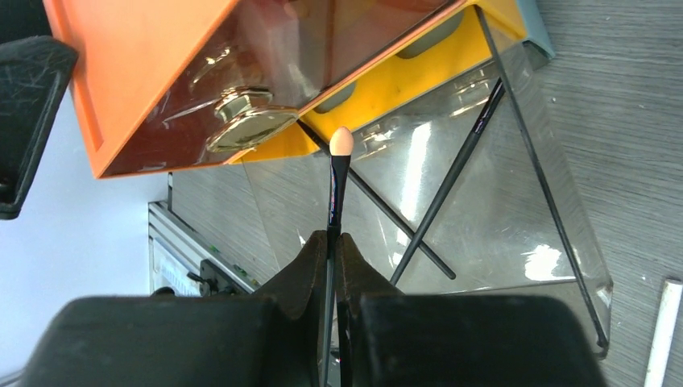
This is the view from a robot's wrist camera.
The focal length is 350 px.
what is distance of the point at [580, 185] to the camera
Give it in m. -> Looks like 0.222 m.
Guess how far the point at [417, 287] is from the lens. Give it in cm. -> Somewhere near 31.4 cm.
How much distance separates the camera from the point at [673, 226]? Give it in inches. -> Looks like 7.7 in.
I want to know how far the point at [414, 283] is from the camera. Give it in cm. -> Close to 31.6 cm.
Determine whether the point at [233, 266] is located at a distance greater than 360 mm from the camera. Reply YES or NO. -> YES
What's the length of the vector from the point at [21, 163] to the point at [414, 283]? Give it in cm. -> Looks like 28.3 cm.
